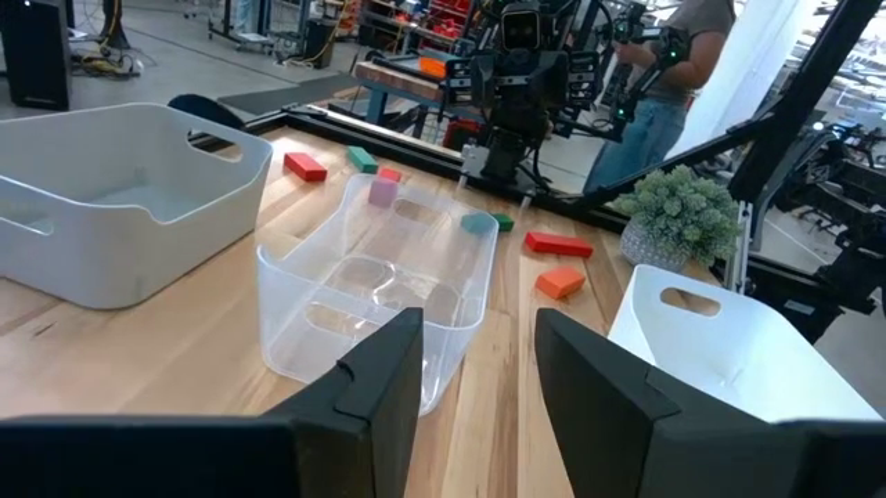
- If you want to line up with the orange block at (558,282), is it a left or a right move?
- Confirmed: right.
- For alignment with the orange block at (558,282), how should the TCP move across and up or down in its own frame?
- Shift 4.3 in right and 5.5 in down.
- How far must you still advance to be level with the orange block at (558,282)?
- Approximately 13.7 in.
